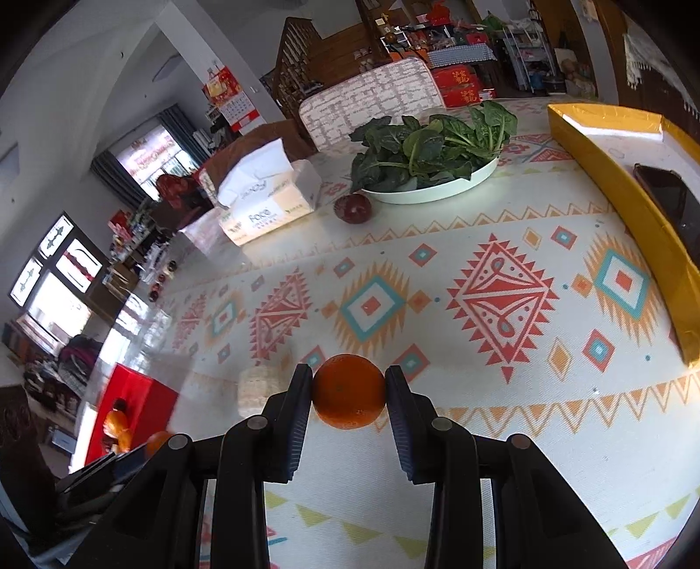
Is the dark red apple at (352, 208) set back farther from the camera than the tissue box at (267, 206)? No.
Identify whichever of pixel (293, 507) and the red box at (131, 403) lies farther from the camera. red box at (131, 403)
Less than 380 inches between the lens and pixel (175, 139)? Yes.
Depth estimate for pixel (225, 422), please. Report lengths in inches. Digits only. 7.5
